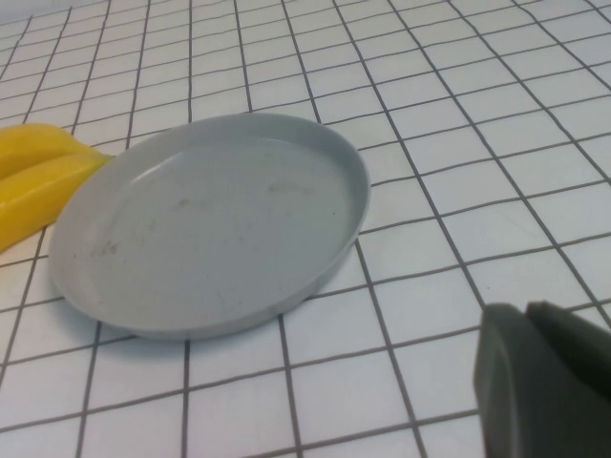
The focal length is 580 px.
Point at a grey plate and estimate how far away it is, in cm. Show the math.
Pixel: (211, 230)
Edge pixels: (51, 278), (368, 179)
Span in the image = sqrt((368 - 51)^2 + (278 - 179)^2) = 332 px
Real span: about 18.7 cm
Distance = focal length * real span / span in the image = 580 * 18.7 / 332 = 32.7 cm
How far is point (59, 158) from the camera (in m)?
0.39
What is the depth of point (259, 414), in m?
0.26
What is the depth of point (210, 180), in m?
0.39
